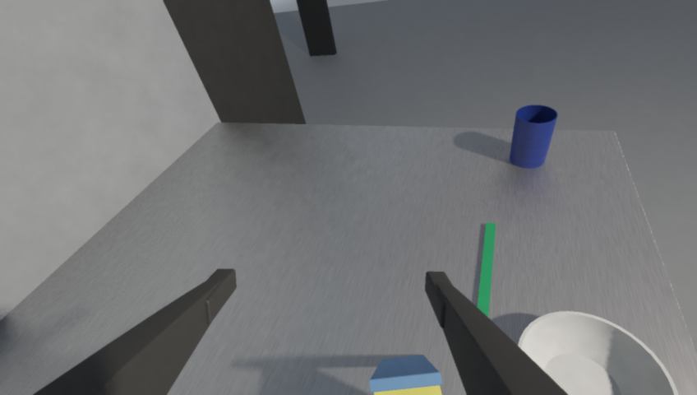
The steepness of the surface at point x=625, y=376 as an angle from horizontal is 41 deg.
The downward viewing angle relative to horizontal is 41 deg.
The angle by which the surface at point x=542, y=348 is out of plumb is 47 deg.
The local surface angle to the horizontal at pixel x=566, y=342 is 41 deg.
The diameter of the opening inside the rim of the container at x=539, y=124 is 2.1 inches.
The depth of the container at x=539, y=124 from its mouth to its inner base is 3.1 inches.
